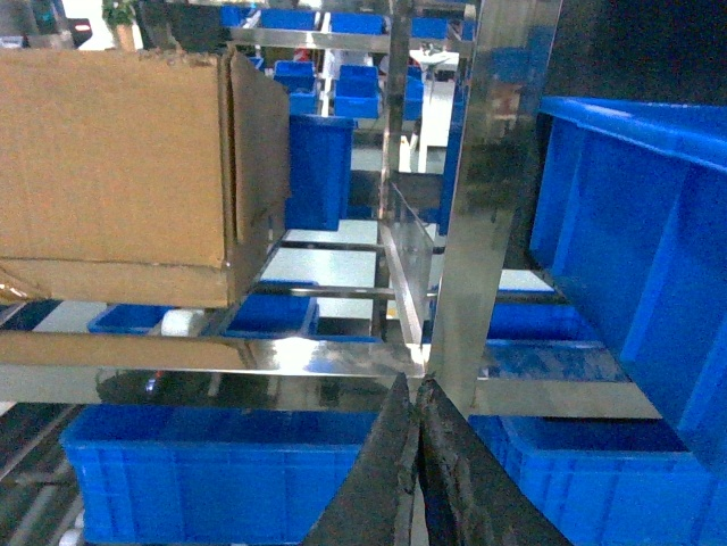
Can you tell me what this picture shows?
A shiny metal rack holds a brown cardboard box and several blue plastic bins, with a dark pointed gripper reaching in from the bottom of the view.
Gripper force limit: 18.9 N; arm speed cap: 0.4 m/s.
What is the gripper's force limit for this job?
The gripper's force limit is 18.9 N.
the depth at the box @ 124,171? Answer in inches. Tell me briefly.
About 13.2 inches from the camera.
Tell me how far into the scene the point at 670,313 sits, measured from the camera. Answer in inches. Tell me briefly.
Looks like 11.2 inches.
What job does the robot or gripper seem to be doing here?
It seems to be handling or sorting items among bins and boxes on a rack, though the exact task isn't clear.
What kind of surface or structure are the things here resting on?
A shiny metal rack with shelves
